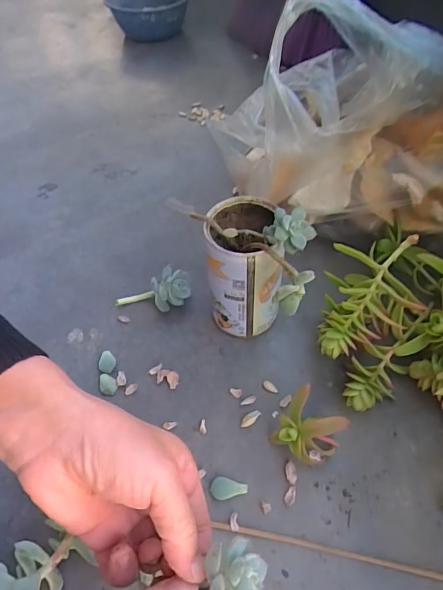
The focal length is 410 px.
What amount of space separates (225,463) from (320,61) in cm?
44.2

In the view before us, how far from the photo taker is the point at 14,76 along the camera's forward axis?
0.752 meters

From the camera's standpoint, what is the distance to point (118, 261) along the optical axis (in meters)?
0.466

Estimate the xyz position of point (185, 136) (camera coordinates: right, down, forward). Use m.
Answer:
(-0.052, -0.232, 0.605)

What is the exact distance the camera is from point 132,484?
0.201 m

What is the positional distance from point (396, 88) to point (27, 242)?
0.414m

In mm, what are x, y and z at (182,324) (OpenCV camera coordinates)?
(-39, 29, 412)

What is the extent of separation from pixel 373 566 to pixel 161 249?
1.159ft

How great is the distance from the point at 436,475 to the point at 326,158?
30.1 centimetres

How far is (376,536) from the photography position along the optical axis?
0.968 feet

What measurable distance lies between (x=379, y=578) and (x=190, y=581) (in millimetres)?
152

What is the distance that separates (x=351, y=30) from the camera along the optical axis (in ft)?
1.104

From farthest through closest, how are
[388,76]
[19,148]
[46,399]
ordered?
1. [19,148]
2. [388,76]
3. [46,399]

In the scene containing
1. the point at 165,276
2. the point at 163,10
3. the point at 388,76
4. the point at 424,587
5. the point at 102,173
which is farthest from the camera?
the point at 163,10

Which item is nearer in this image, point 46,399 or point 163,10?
point 46,399

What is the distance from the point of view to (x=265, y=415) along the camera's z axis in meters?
0.353

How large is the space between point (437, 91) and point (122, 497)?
383 mm

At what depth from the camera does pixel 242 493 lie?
1.034ft

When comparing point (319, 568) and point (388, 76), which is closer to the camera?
point (319, 568)

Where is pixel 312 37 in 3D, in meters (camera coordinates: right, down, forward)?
(0.156, -0.443, 0.711)

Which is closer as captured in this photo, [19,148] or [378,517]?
[378,517]

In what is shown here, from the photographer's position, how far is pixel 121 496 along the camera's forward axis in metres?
0.203

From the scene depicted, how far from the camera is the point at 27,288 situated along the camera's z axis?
0.438 m
